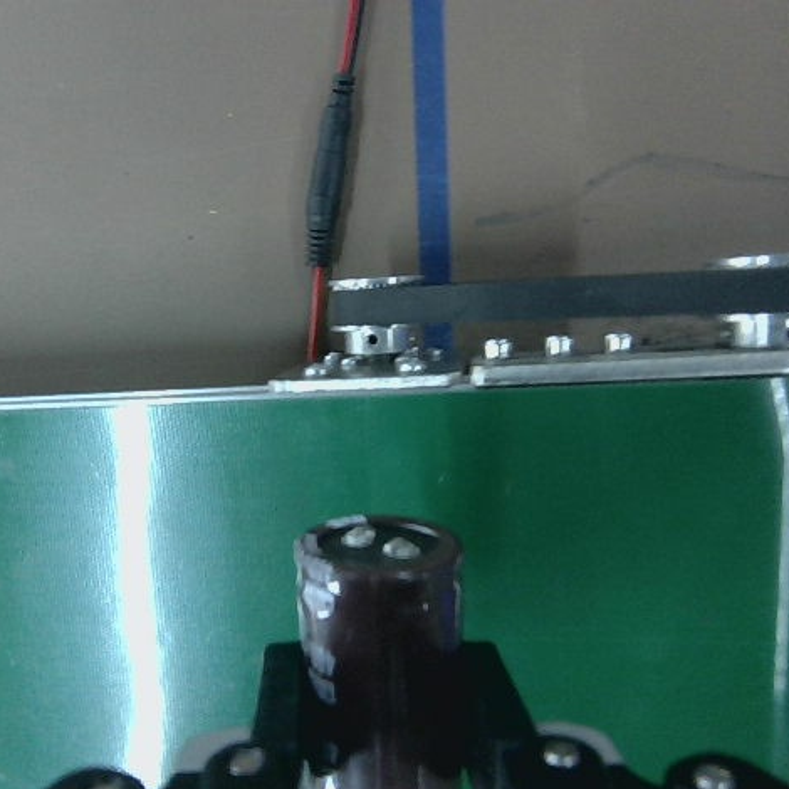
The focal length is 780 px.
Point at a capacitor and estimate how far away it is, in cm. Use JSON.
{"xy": [378, 578], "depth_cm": 13.2}
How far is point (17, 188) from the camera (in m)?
0.272
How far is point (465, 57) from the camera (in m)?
0.240
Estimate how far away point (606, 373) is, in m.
0.182
